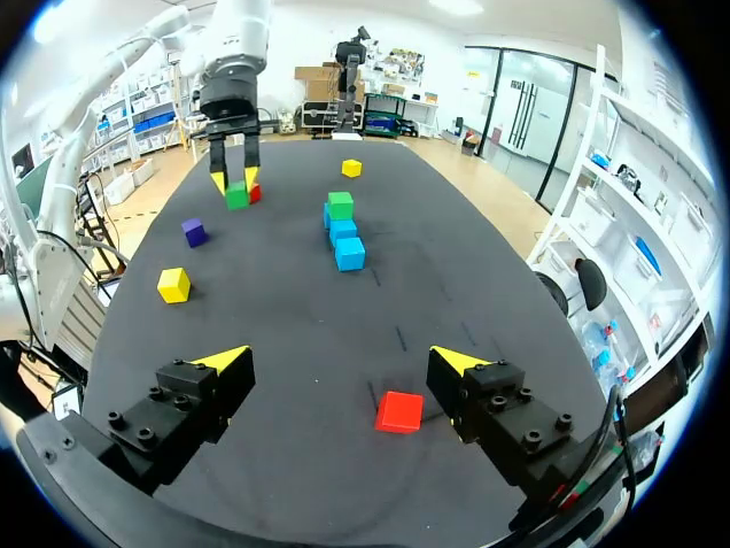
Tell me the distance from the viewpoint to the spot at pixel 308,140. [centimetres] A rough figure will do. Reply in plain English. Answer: Along the camera's viewing axis, the spot at pixel 308,140 is 68 cm out.
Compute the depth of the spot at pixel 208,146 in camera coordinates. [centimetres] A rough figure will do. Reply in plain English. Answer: The spot at pixel 208,146 is at a depth of 272 cm.
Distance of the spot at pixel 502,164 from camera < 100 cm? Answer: no
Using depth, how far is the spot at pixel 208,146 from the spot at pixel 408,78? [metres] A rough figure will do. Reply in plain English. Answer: Between the spot at pixel 208,146 and the spot at pixel 408,78, the distance is 3.65 m.
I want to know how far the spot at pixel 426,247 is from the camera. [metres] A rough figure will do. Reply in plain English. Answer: From where the picture was taken, the spot at pixel 426,247 is about 0.36 m away.
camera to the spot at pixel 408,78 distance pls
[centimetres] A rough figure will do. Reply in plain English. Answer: Along the camera's viewing axis, the spot at pixel 408,78 is 333 cm out.
